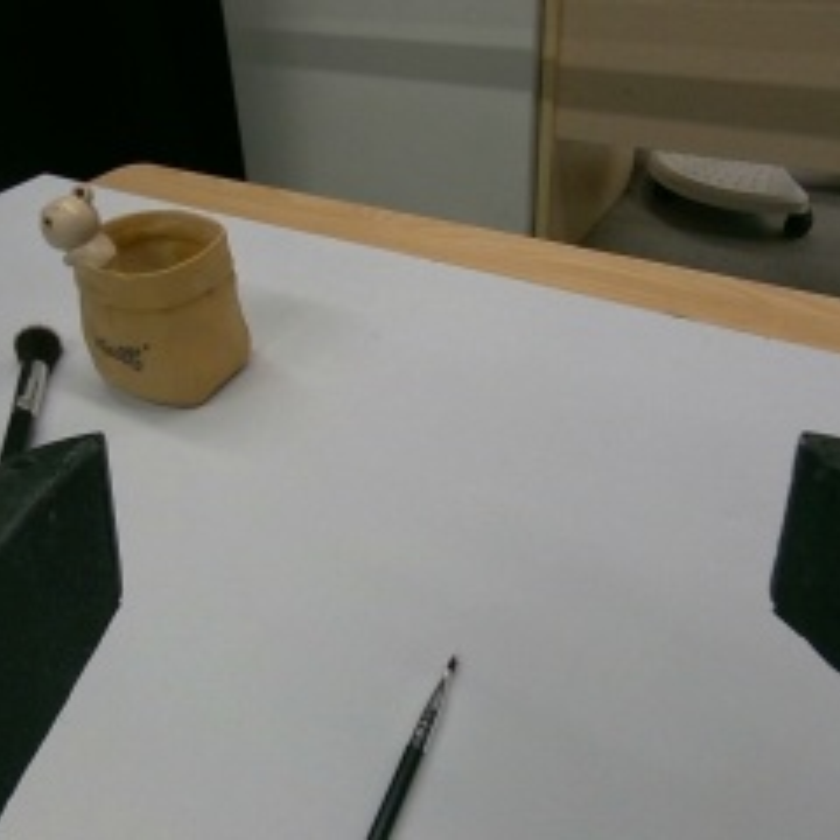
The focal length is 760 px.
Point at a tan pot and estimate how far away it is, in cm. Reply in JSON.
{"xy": [159, 302], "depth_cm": 35.0}
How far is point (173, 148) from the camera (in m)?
1.477
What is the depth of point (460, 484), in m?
0.329
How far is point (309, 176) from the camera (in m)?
1.716
